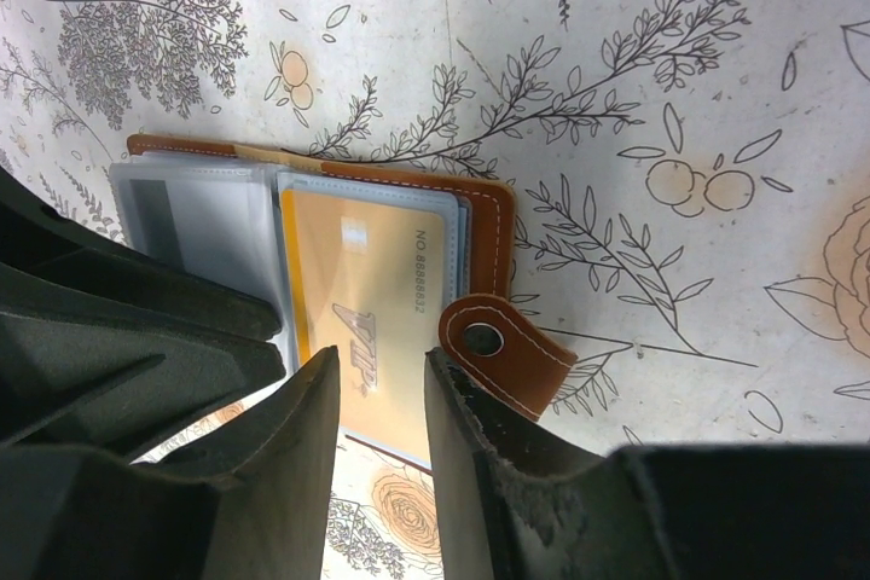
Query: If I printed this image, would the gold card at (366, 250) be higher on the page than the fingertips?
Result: yep
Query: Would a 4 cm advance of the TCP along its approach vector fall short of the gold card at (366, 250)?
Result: nope
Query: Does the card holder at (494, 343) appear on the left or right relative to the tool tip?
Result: right
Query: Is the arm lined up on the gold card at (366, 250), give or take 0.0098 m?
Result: nope
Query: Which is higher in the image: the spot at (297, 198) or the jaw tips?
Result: the spot at (297, 198)
